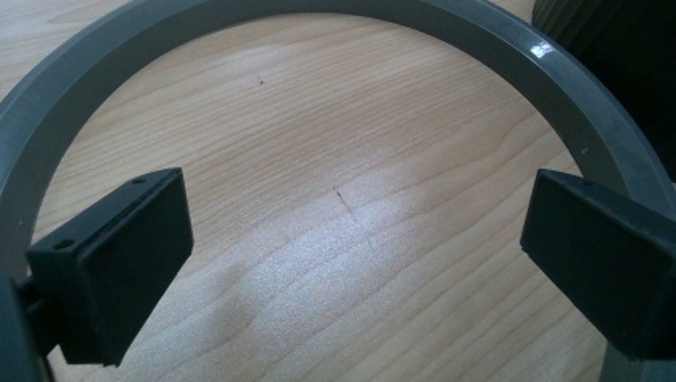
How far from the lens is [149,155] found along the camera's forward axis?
146 millimetres

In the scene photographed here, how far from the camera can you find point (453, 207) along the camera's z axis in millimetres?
144

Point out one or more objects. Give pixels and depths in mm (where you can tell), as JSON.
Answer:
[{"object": "bucket", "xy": [622, 48], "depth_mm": 145}, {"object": "ring", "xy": [493, 40]}]

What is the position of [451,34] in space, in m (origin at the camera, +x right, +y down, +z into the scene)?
(0.062, -0.085, 0.186)

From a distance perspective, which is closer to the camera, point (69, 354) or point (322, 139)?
point (69, 354)

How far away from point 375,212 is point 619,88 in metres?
0.12

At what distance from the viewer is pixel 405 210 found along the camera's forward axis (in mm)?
141

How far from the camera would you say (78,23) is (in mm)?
180

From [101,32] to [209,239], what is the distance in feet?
0.35

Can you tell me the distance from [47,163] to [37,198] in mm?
14

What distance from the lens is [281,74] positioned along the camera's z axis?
0.562ft

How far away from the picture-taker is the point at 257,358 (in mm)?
114

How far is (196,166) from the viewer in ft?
0.47

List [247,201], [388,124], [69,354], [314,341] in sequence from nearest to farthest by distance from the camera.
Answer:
[69,354] < [314,341] < [247,201] < [388,124]

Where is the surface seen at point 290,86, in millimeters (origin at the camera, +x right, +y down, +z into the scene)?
(-23, -51, 168)

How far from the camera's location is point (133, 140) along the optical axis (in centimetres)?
14.8

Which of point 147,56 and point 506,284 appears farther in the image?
point 147,56

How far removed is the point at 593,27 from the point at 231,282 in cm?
19.0
